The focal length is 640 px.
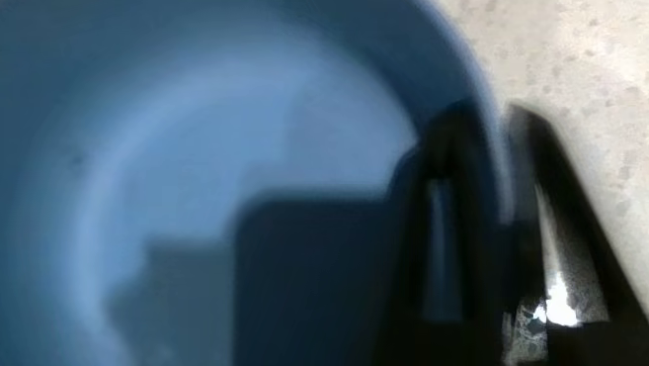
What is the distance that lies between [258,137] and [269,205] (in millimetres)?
17

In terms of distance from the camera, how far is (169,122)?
0.166 metres

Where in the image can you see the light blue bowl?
(125, 187)

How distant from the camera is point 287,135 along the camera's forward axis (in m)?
0.159

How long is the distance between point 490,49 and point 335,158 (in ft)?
0.176

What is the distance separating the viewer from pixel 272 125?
16.1 centimetres

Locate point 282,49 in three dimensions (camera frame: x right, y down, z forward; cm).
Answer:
(-1.0, -3.2, 15.8)

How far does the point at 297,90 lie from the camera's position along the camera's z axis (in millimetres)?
159

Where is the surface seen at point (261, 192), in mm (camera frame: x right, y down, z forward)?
(-15, 2, 160)

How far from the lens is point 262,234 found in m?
0.159

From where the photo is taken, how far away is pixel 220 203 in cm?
16.2

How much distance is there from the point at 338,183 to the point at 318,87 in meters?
0.024

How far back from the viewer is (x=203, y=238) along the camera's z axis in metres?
0.162

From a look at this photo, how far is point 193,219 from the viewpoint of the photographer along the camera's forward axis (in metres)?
0.163

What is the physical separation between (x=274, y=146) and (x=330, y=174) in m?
0.016
